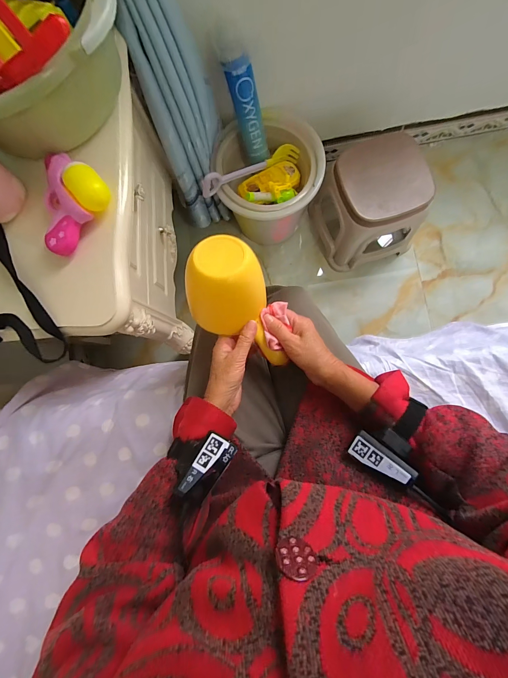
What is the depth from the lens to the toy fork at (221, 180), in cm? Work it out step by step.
Edge pixels: (201, 188), (299, 149)
Physical size across the line of sight: about 28.9 cm
Size in pixels = sqrt((299 - 201)^2 + (188 - 149)^2) = 105 px
Focal length: about 290 px
Distance from the camera = focal length * physical size / size in pixels = 290 * 28.9 / 105 = 79.8 cm
